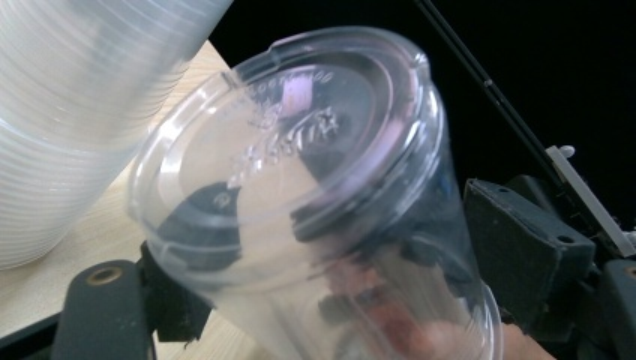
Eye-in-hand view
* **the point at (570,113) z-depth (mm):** 665
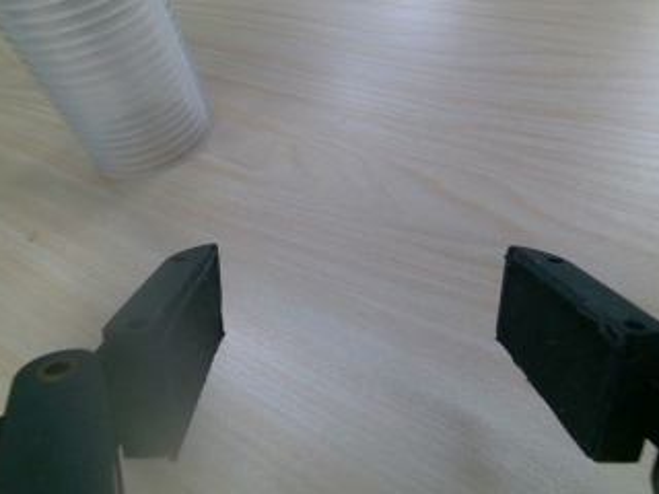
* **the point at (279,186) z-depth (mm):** 208
